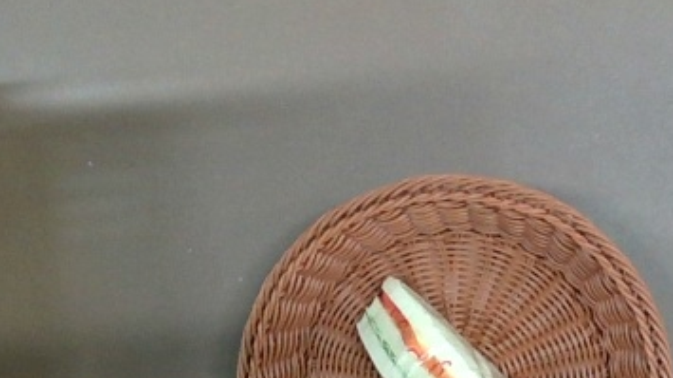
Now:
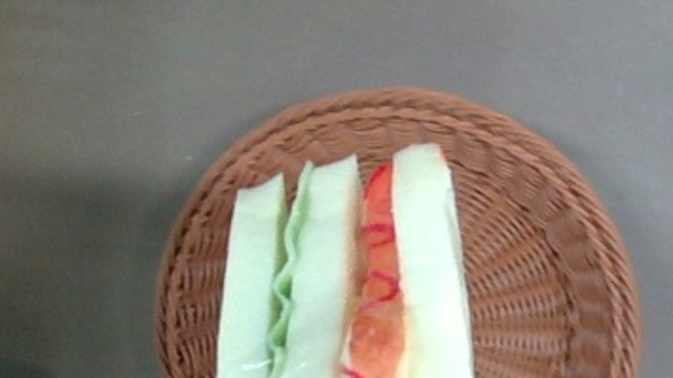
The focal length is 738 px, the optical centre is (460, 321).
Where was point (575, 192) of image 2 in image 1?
[582, 232]
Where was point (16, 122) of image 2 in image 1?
[88, 281]
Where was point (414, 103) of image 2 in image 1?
[427, 188]
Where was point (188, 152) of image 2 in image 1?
[239, 274]
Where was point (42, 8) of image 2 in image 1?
[96, 181]
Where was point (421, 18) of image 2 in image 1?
[416, 116]
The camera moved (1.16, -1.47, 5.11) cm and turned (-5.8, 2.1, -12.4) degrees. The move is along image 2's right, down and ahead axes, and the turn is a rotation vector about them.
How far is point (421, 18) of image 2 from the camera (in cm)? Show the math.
In image 1: (416, 116)
Lens distortion: small
Without the rotation = (416, 116) rotated by (5.8, -2.1, 12.4) degrees = (442, 25)
Disparity in x = 442 - 421 = 21 px
Pixels from centre = 442 - 460 = -18 px
Depth = (focal length * move right - pixels from centre * move ahead) / disparity = (738 * 1.16 - (-18) * 5.11) / 21 = (856.08 - (-91.98)) / 21 = 948.06 / 21 = 45.1 cm
